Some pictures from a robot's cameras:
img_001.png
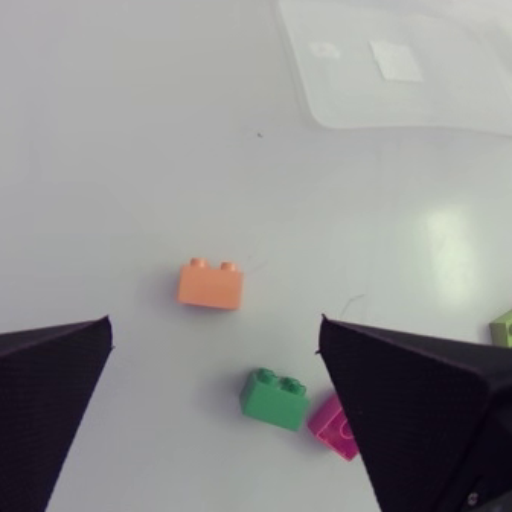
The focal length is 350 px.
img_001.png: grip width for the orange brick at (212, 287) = 0.8 in
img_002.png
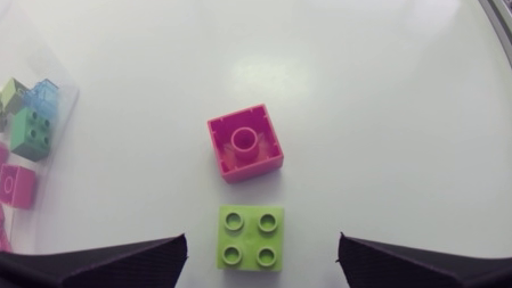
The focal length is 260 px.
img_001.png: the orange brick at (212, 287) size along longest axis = 1.2 in
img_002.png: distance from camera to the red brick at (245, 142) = 5.3 in
